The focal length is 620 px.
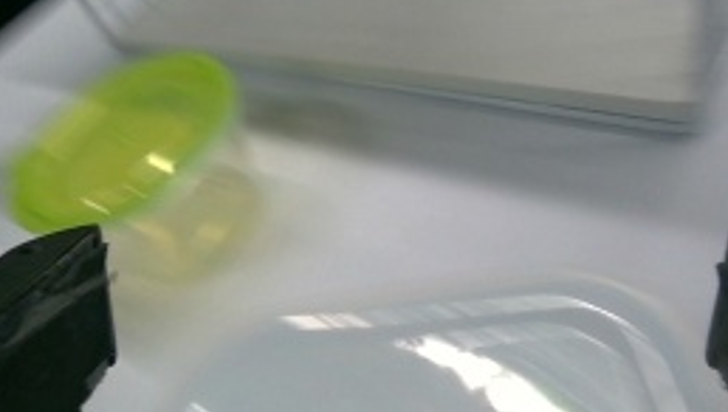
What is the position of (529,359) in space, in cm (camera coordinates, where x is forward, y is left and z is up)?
(19.7, -5.3, -4.9)

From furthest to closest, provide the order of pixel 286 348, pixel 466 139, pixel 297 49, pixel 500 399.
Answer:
pixel 297 49 → pixel 466 139 → pixel 286 348 → pixel 500 399

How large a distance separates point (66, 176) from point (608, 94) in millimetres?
221

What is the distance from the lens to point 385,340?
220 mm

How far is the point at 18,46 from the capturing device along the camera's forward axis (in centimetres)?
53.4

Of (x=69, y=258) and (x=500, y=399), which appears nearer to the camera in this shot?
(x=69, y=258)

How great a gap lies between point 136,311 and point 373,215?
4.52 inches

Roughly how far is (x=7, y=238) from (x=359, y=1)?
243 mm

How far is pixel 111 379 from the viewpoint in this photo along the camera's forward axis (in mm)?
252

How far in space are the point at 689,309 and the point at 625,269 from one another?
0.076 ft

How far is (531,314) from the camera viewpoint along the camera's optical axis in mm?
206

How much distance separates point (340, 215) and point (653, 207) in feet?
0.403

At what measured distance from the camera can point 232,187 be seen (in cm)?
30.5

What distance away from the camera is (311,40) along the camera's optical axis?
1.106ft

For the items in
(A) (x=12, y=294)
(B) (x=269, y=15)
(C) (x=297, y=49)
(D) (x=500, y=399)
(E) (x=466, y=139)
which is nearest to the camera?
(A) (x=12, y=294)

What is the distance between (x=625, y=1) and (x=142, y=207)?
0.712ft

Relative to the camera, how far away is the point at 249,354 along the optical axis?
0.236m

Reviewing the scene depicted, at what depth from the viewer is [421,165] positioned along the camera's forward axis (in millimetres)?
268

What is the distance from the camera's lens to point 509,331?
0.673 ft

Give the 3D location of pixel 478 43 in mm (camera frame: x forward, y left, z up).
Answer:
(283, -52, 74)

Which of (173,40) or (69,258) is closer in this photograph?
(69,258)

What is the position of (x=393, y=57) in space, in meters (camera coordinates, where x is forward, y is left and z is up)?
(0.298, -0.014, 0.072)

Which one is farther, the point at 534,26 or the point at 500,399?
the point at 534,26
